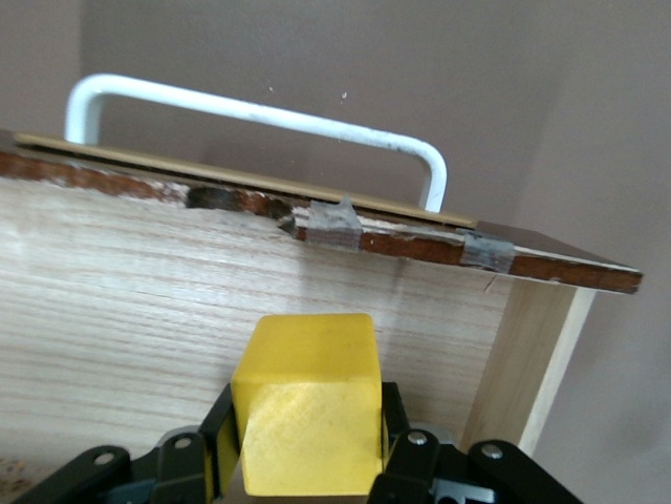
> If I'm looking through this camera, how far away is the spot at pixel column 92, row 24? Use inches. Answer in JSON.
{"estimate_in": 11.2}
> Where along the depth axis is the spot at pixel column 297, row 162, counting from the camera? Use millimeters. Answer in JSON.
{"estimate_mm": 325}
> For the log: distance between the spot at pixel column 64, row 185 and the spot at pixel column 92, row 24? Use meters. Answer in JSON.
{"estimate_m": 0.217}
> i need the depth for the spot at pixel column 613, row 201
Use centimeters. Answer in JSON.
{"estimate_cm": 35.2}
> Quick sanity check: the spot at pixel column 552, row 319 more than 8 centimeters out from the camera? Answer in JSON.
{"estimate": true}
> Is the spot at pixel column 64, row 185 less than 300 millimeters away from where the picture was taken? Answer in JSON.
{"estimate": true}
